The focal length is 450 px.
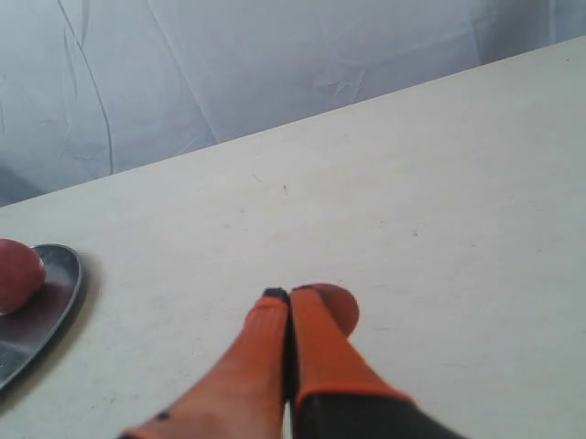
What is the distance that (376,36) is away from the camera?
0.705 metres

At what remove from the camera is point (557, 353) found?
0.277 metres

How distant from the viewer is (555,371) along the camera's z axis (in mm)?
269

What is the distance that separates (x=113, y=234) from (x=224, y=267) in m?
0.206

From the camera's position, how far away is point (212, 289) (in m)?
0.424

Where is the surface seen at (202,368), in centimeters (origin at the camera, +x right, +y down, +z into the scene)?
(-6.9, 13.1, 35.3)

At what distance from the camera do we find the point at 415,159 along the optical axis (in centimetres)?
49.5

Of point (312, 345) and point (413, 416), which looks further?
point (312, 345)

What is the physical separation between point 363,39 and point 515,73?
0.767 feet

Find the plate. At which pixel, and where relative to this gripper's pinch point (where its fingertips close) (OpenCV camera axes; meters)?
(41, 311), offset (-0.262, 0.085, 0.359)

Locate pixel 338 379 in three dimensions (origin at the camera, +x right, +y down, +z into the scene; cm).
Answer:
(0.8, 3.0, 7.6)

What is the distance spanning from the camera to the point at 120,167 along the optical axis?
879 millimetres

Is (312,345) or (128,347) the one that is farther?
(128,347)

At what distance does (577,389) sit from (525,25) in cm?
59.1

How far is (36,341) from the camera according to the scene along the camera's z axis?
439mm

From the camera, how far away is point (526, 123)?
1.587 feet

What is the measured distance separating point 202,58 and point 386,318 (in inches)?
22.43
